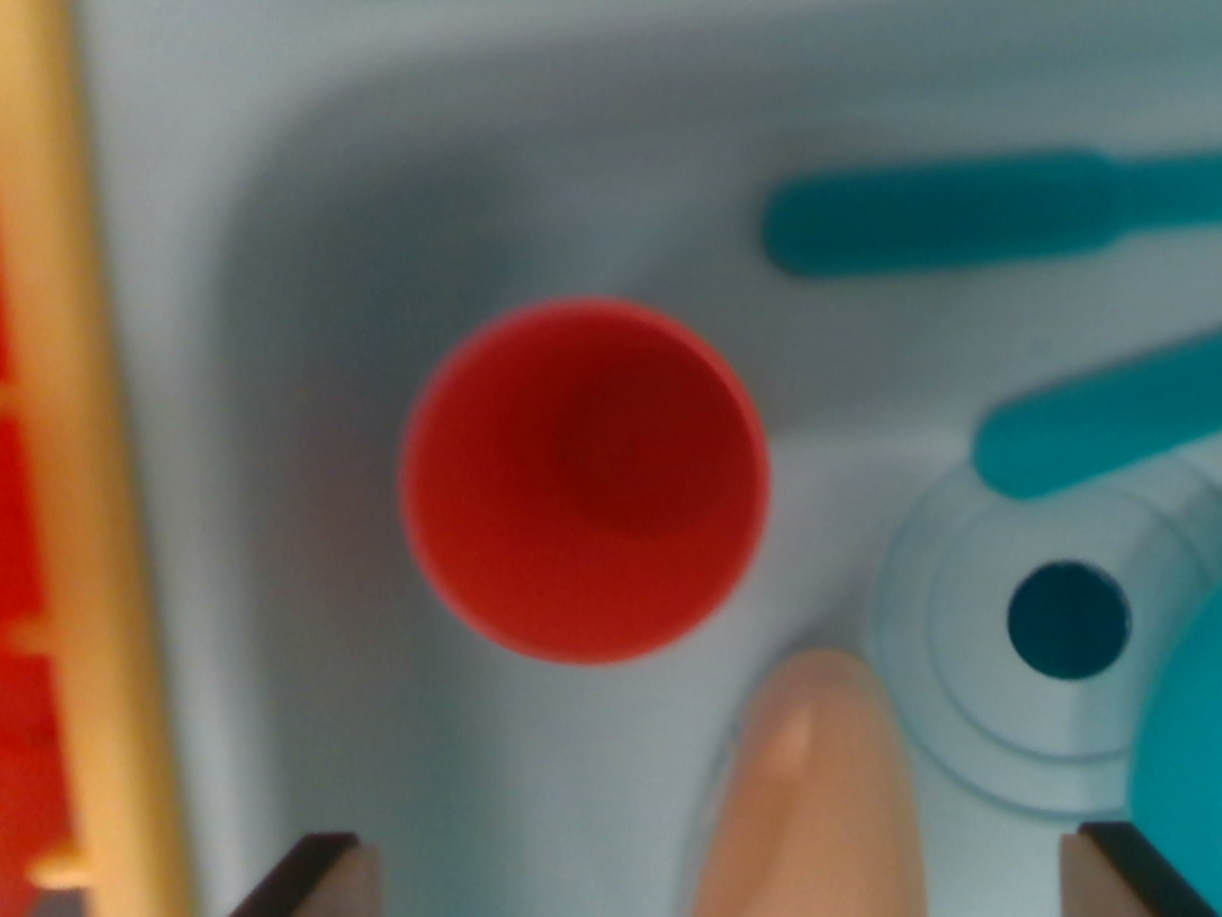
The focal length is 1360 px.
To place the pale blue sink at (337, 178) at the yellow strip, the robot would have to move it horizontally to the left in the image.
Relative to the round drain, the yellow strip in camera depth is closer.
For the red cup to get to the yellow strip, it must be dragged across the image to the left.
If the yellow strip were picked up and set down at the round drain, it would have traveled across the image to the right.
